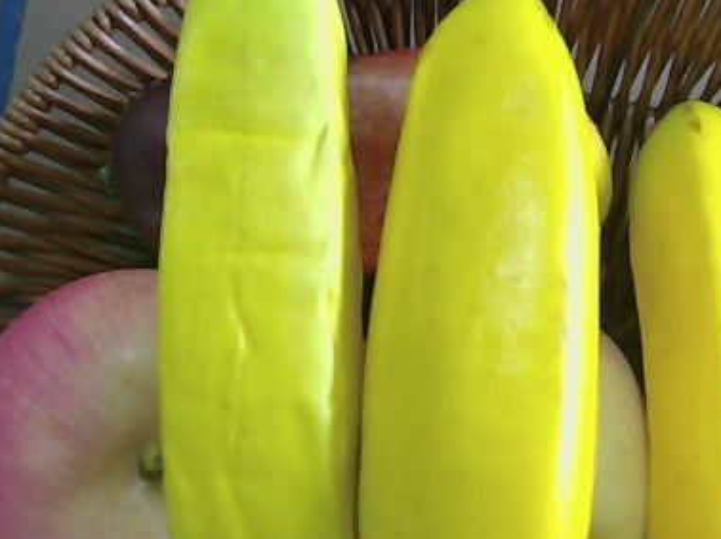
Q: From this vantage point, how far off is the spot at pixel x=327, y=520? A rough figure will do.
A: Approx. 6 inches
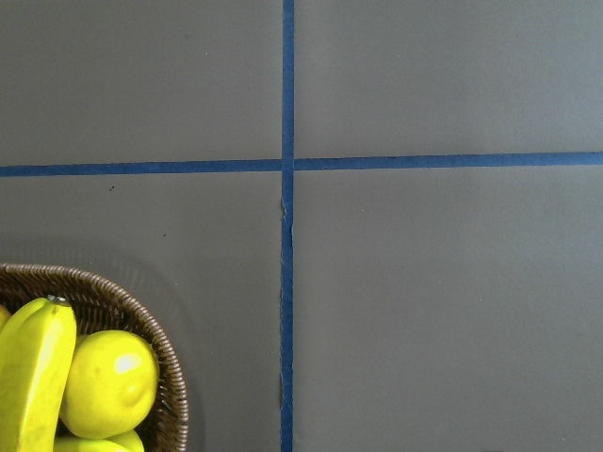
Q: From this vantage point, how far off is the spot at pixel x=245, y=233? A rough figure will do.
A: Approx. 15 inches
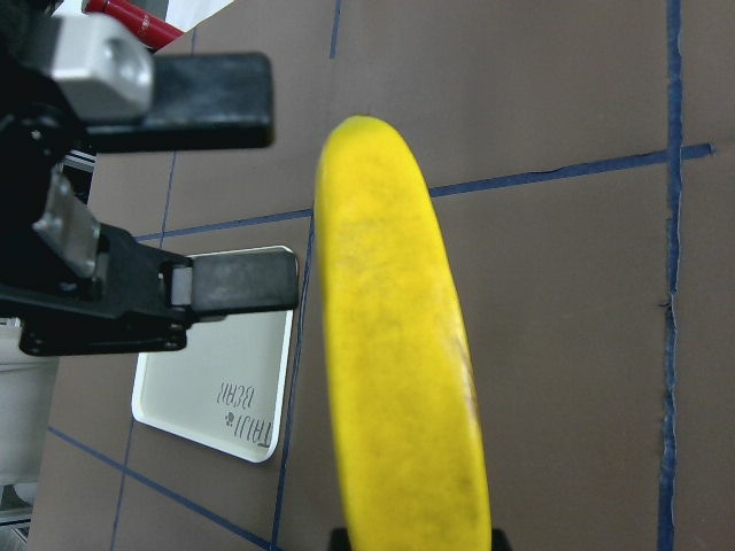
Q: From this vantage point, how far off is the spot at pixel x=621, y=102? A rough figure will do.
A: Approx. 17 inches
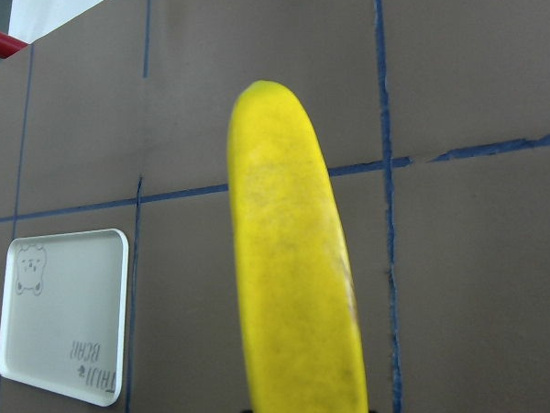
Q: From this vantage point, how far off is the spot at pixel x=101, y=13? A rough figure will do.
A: Approx. 32 inches
